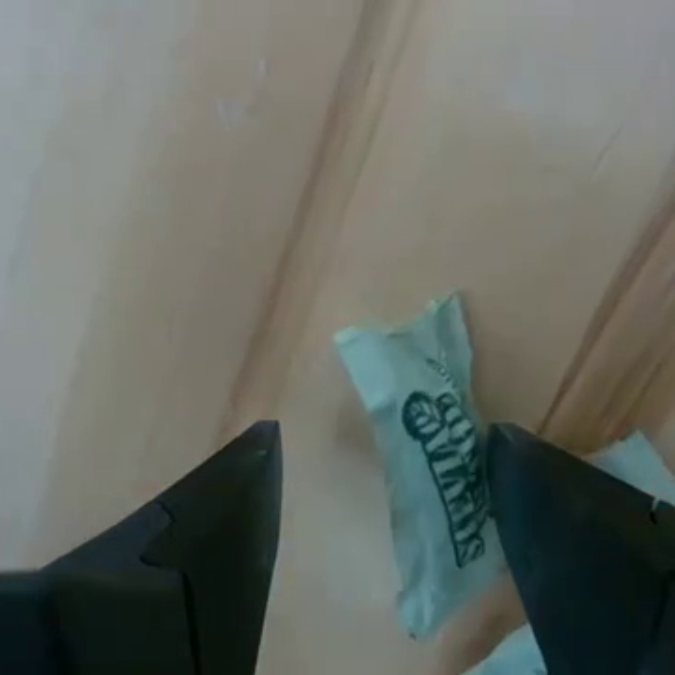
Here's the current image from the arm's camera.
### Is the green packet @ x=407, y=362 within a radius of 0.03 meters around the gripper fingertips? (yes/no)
yes

